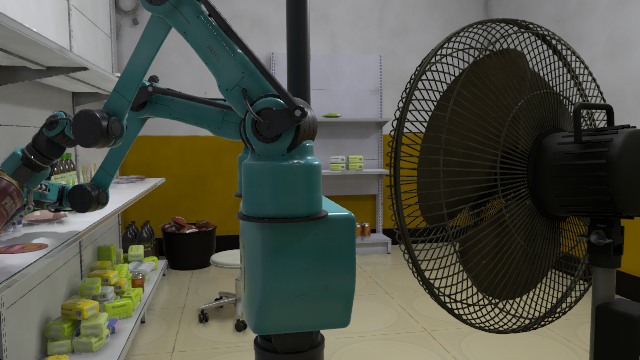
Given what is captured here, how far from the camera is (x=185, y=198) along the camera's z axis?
13.169 feet

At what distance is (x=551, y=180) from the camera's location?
0.822 meters

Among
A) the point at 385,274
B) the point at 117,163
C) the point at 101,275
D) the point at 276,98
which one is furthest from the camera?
the point at 385,274

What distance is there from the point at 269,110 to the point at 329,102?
3.284 m

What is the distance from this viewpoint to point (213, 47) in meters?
0.920

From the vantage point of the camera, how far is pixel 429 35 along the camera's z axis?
4.281 m

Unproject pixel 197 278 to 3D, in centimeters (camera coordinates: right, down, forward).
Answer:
(-83.2, 66.9, 336.4)

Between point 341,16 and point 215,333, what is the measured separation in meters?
2.802

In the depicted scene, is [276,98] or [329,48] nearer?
[276,98]

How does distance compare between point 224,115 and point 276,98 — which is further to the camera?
point 224,115

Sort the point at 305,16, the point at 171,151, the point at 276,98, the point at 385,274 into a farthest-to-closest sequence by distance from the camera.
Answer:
the point at 171,151 > the point at 385,274 > the point at 305,16 > the point at 276,98

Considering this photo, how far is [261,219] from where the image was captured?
0.856 m

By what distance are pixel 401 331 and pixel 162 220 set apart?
91.66 inches

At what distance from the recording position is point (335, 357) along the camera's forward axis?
2143 mm

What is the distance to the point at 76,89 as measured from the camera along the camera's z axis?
7.517ft

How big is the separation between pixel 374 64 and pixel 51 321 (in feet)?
10.026

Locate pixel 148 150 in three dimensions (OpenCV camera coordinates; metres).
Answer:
(-1.360, -0.234, 3.930)

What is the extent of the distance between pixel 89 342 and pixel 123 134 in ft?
4.026

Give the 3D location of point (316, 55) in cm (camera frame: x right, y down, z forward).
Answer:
(-2.9, -101.5, 403.9)

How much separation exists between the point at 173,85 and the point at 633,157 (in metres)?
3.649

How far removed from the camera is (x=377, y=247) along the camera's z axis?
4033 mm

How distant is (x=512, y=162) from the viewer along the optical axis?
2.727 feet
